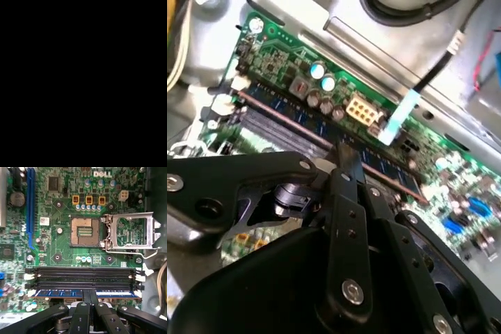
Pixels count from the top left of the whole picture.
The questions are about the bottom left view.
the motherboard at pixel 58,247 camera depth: 195 mm
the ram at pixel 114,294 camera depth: 183 mm
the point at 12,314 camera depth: 202 mm
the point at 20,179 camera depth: 187 mm
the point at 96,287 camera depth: 190 mm
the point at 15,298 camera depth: 192 mm
